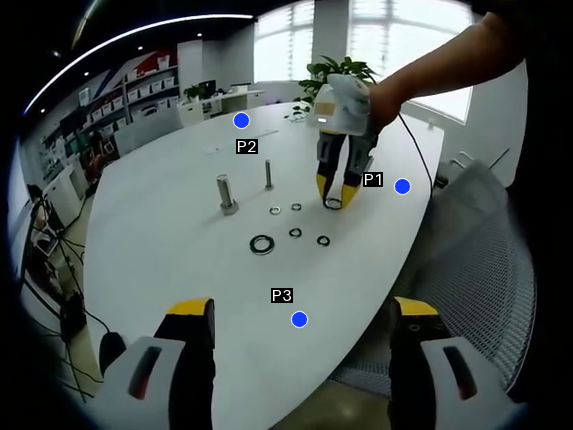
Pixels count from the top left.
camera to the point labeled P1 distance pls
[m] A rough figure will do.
~0.40 meters.
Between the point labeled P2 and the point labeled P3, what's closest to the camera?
The point labeled P3.
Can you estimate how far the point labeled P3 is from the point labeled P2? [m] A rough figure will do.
~0.92 meters.
